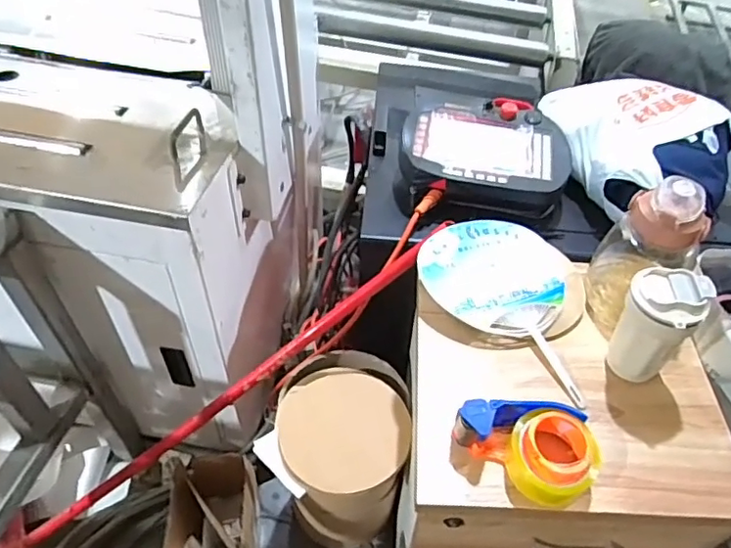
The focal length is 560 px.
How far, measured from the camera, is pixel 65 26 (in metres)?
1.054

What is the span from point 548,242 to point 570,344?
196 mm

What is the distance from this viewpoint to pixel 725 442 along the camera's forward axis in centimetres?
67.2

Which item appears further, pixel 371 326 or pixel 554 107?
pixel 371 326

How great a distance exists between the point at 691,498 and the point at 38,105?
3.375ft

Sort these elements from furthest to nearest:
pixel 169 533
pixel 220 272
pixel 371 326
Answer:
1. pixel 371 326
2. pixel 169 533
3. pixel 220 272

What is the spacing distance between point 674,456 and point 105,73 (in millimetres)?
1005

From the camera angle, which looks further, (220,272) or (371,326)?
(371,326)

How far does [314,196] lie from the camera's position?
1395 millimetres

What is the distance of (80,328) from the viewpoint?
0.916 meters

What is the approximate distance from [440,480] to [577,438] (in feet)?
0.542

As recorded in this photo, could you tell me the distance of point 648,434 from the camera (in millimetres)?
674

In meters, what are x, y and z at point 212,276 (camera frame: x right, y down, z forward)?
(-0.214, 0.004, 0.826)

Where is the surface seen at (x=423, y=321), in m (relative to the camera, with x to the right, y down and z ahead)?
(0.083, 0.067, 0.788)

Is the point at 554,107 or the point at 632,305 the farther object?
the point at 554,107

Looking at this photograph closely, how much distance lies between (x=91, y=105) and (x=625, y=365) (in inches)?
33.15

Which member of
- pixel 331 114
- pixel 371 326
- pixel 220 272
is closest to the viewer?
pixel 220 272

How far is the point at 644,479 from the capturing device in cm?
64.2

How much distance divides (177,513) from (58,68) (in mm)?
746

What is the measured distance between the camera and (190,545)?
3.291 ft

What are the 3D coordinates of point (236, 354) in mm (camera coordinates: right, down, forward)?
(-218, 139, 991)

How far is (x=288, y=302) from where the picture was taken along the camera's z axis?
127.4 cm

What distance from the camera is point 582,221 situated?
0.929 meters
